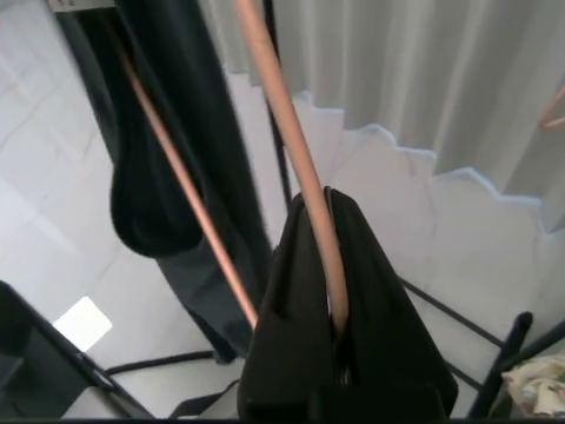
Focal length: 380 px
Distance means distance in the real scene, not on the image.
Q1. What is the distance between pixel <65, 254> and pixel <467, 21>, measured point to point?
A1. 151.5 centimeters

Q2. Distance of pixel <65, 254> from camera < 300 centimeters? Yes or no?
A2. Yes

Q3. How much distance lies between pixel <385, 30> and pixel <456, 58>, point to point?
A3. 24.9 centimeters

Q4. What is the direct line distance between pixel <163, 320> and pixel <493, 83>?
A4. 123.8 centimeters

Q5. Depth-wise, which is further back, pixel <459, 171> or pixel <467, 21>?
A5. Pixel <459, 171>

Q6. Find the depth of pixel <456, 58>.
A6. 112.8 centimeters

Q7. distance from camera to pixel <163, 320>?
A7. 119.9 centimeters

Q8. Estimate the camera's range to pixel <385, 30>.
A8. 122.5 centimeters

